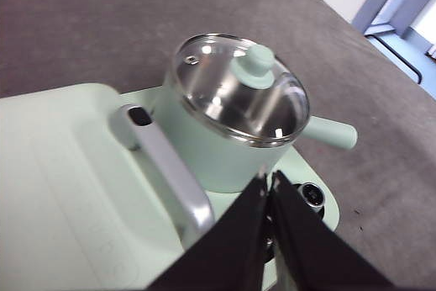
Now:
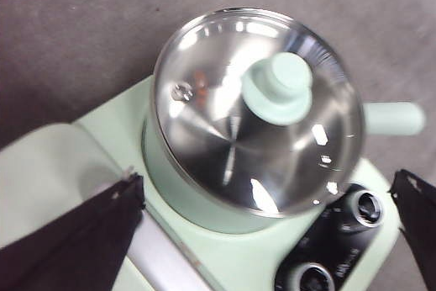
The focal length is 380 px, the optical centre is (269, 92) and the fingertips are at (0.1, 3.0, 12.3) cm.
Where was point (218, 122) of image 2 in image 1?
[213, 81]
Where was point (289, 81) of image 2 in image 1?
[262, 57]
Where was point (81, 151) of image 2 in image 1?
[112, 100]
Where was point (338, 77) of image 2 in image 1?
[292, 78]
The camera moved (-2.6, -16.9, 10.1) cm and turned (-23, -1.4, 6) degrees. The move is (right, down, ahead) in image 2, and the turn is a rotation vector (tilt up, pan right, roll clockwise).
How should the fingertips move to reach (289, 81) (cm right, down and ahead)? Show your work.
In image 1: (262, 57)
Lens distortion: small
Without the rotation = (262, 57) rotated by (23, 1.4, -6) degrees = (258, -111)
Parallax in y = -111 - 81 = -192 px
Pixels from centre = -111 - 92 = -203 px
Depth = (focal length × move down - pixels from centre × move ahead) / parallax = (380 × (-16.9) - (-203) × 10.1) / (-192) = (-6422 - (-2050.3)) / (-192) = -4371.7 / (-192) = 22.8 cm
Right of the camera = (x - centre x) × depth / focal length = (289 - 269) × 22.8 / 380 = 1.2 cm
Down from the camera = (y - centre y) × depth / focal length = (81 - 92) × 22.8 / 380 = -0.7 cm
From the fingertips = (right, down, depth) - fingertips = (1.2, -0.7, 22.8) - (0.1, 3.0, 12.3) = (1.1, -3.7, 10.5) cm
Between the fingers? no
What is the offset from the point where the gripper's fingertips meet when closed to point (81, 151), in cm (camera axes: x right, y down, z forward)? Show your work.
In image 1: (112, 100)
Lens distortion: small
Without the rotation = (112, 100) rotated by (23, 1.4, -6) degrees = (106, -41)
Parallax in y = -41 - 151 = -192 px
Pixels from centre = -41 - 92 = -133 px
Depth = (focal length × move down - pixels from centre × move ahead) / parallax = (380 × (-16.9) - (-133) × 10.1) / (-192) = (-6422 - (-1343.3)) / (-192) = -5078.7 / (-192) = 26.5 cm
Right of the camera = (x - centre x) × depth / focal length = (81 - 269) × 26.5 / 380 = -13.1 cm
Down from the camera = (y - centre y) × depth / focal length = (151 - 92) × 26.5 / 380 = 4.1 cm
From the fingertips = (right, down, depth) - fingertips = (-13.1, 4.1, 26.5) - (0.1, 3.0, 12.3) = (-13.2, 1.1, 14.2) cm
Between the fingers? no
